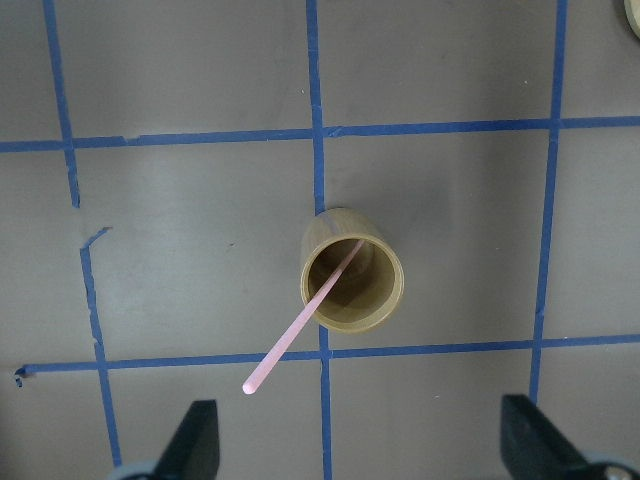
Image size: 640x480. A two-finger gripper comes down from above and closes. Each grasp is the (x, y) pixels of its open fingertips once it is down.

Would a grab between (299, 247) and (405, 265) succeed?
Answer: Yes

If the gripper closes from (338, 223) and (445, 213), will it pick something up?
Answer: No

